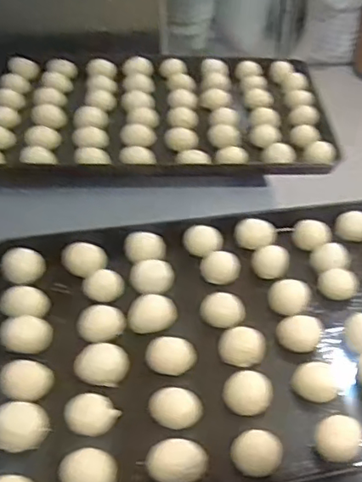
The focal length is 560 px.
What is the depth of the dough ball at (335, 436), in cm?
56.1
